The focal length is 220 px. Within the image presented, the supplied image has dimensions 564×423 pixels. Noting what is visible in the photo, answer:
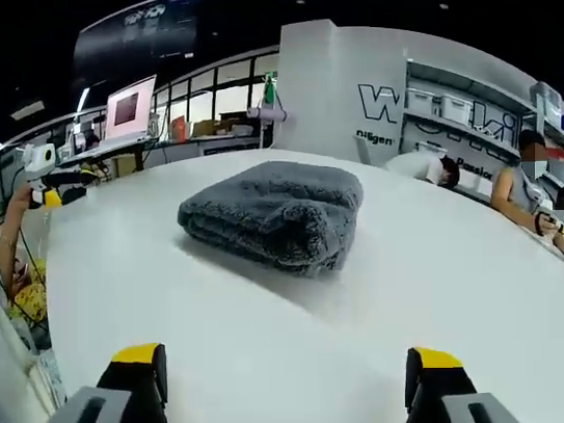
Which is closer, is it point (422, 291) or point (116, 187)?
point (422, 291)

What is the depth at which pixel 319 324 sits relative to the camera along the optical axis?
148 millimetres

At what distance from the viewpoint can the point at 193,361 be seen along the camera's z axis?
0.110 meters

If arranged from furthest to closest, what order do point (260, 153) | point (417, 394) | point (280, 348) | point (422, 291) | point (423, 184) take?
point (260, 153), point (423, 184), point (422, 291), point (280, 348), point (417, 394)

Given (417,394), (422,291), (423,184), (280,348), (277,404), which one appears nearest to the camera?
(417,394)

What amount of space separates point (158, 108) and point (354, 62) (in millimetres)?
5521

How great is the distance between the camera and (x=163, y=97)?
4987mm

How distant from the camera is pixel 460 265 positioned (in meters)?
0.228

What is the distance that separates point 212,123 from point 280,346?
124.44 inches

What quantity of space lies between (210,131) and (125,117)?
233.9 cm

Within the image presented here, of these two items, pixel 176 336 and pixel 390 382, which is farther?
pixel 176 336

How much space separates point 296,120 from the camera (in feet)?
9.242

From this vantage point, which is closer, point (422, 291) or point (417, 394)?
point (417, 394)

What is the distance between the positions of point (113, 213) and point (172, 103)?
602.7 centimetres

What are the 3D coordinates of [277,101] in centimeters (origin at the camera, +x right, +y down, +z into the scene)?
(-5.8, -137.5, 247.3)

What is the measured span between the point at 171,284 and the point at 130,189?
457mm

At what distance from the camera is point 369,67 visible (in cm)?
215.5

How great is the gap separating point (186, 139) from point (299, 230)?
254.9cm

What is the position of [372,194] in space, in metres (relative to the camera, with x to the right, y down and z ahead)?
(0.217, -0.045, 0.497)

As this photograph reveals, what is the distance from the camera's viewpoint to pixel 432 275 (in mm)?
207

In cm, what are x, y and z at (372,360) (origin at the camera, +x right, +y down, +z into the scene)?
(6.3, 10.0, 11.5)

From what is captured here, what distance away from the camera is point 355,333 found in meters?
0.139

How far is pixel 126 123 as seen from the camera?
655 millimetres
